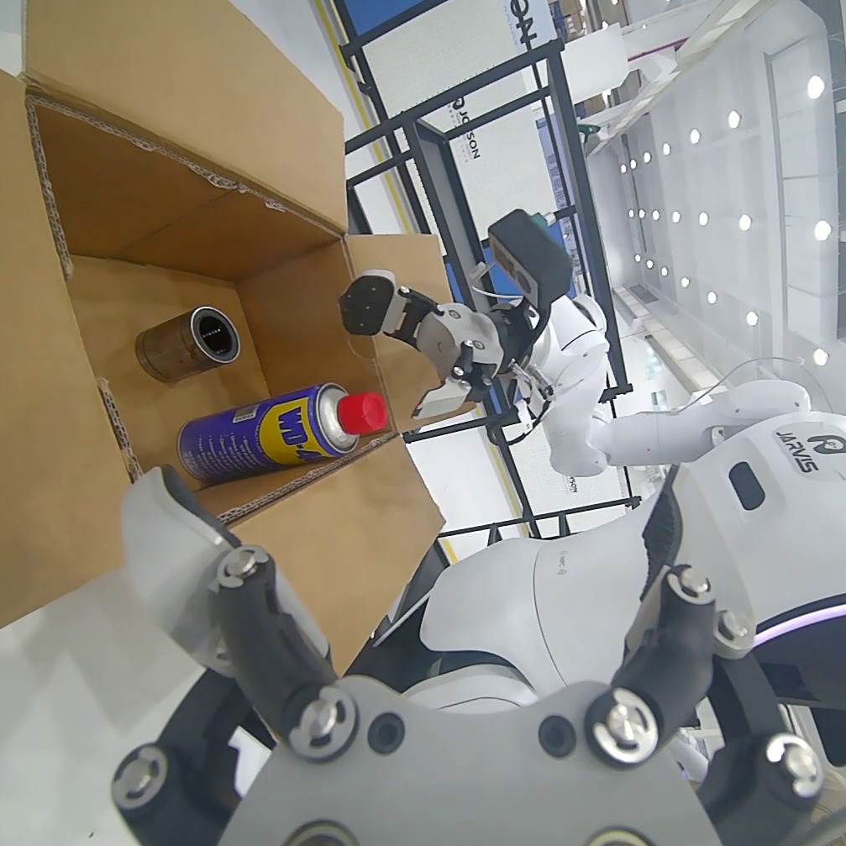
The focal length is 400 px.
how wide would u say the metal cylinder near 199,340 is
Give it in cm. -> 5.0 cm
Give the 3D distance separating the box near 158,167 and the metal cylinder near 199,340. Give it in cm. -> 12.6 cm
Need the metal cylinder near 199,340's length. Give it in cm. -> 8.4 cm
